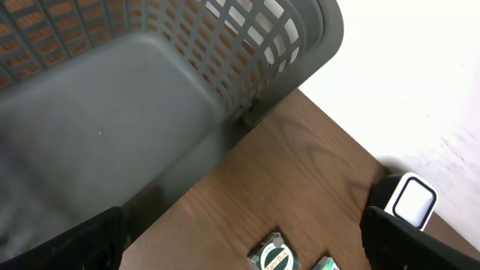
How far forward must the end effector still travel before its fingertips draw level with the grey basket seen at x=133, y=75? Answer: About 31.8cm.
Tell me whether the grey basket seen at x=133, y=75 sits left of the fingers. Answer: Yes.
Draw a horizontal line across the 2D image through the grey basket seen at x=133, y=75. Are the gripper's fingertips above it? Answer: No.
